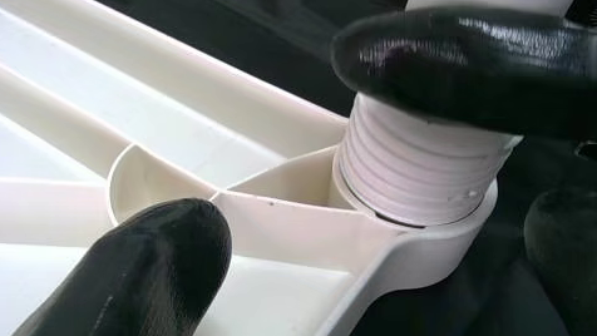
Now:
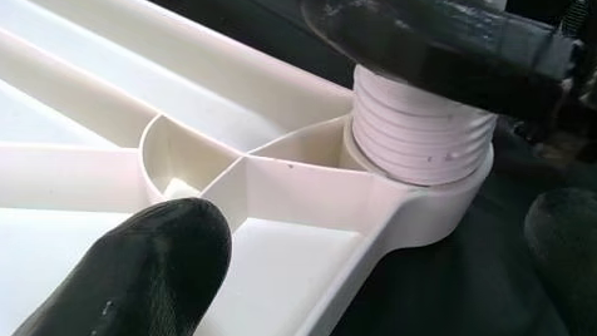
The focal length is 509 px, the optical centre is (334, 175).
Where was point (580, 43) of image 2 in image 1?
moved
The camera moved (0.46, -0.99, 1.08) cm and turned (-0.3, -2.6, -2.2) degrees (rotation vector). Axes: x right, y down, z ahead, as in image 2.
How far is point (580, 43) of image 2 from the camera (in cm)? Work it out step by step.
In image 1: it moved, so can't triangulate
Estimated depth ≈ 11.1 cm
